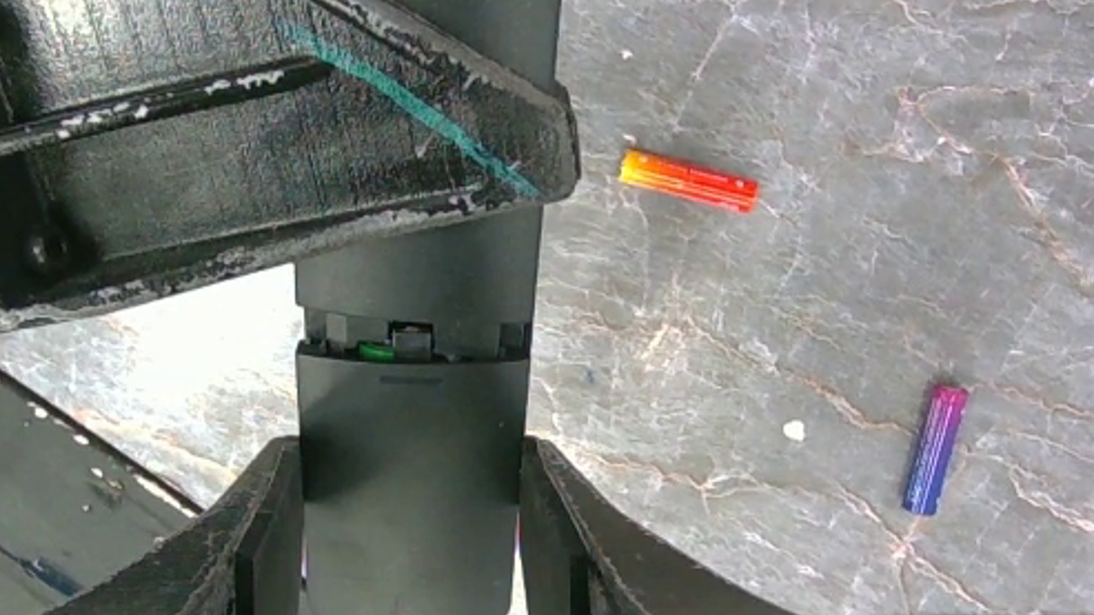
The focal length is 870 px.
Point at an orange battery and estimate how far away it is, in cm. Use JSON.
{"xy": [642, 169], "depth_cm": 27.2}
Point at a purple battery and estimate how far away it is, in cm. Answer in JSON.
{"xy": [948, 398], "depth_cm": 27.4}
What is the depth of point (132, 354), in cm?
32.0
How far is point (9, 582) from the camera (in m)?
0.346
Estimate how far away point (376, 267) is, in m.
0.128
